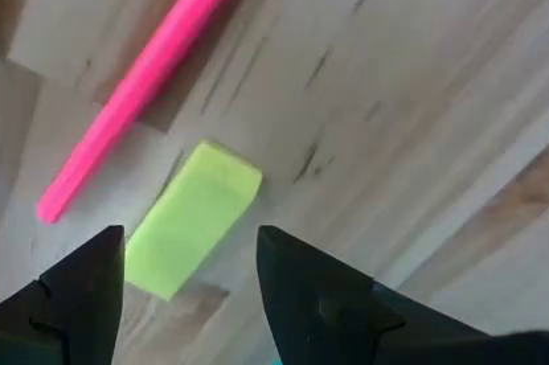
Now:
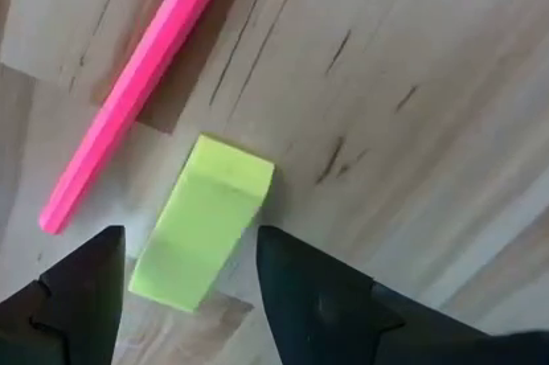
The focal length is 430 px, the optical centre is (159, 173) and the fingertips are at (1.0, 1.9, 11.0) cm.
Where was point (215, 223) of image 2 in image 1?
[202, 215]
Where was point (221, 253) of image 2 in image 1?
[206, 245]
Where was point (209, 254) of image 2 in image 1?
[195, 246]
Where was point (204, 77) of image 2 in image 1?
[200, 83]
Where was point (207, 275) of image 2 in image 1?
[190, 265]
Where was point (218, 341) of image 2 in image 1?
[196, 327]
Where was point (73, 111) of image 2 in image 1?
[76, 109]
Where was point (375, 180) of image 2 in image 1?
[342, 181]
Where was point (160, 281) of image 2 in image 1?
[147, 270]
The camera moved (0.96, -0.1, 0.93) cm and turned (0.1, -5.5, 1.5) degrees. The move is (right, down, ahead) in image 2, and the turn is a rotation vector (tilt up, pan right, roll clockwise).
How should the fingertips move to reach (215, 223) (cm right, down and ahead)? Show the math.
In image 1: (202, 215)
Lens distortion: small
Corrected for the turn = (202, 215) rotated by (-0.1, 5.5, -1.5) degrees = (245, 215)
Disparity in x = 245 - 215 = 30 px
Pixels from centre = 245 - 159 = 86 px
Depth = (focal length · move right - pixels from centre · move ahead) / disparity = (430 · 0.96 - 86 · 0.93) / 30 = (412.8 - 79.98) / 30 = 332.82 / 30 = 11.1 cm
Right of the camera = (x - centre x) · depth / focal length = (215 - 159) · 11.1 / 430 = 1.4 cm
Down from the camera = (y - centre y) · depth / focal length = (223 - 173) · 11.1 / 430 = 1.3 cm
From the fingertips = (right, down, depth) - fingertips = (1.4, 1.3, 11.1) - (1.0, 1.9, 11.0) = (0.4, -0.6, 0.1) cm
If I closed now, would that point be between the fingertips? yes
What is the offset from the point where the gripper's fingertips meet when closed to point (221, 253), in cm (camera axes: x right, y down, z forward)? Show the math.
In image 1: (206, 245)
Lens distortion: small
Corrected for the turn = (206, 245) rotated by (-0.1, 5.5, -1.5) degrees = (250, 245)
Disparity in x = 250 - 221 = 29 px
Pixels from centre = 250 - 159 = 91 px
Depth = (focal length · move right - pixels from centre · move ahead) / disparity = (430 · 0.96 - 91 · 0.93) / 29 = (412.8 - 84.63) / 29 = 328.17 / 29 = 11.3 cm
Right of the camera = (x - centre x) · depth / focal length = (221 - 159) · 11.3 / 430 = 1.6 cm
Down from the camera = (y - centre y) · depth / focal length = (253 - 173) · 11.3 / 430 = 2.1 cm
From the fingertips = (right, down, depth) - fingertips = (1.6, 2.1, 11.3) - (1.0, 1.9, 11.0) = (0.6, 0.2, 0.3) cm
If I closed now, would that point be between the fingertips? yes
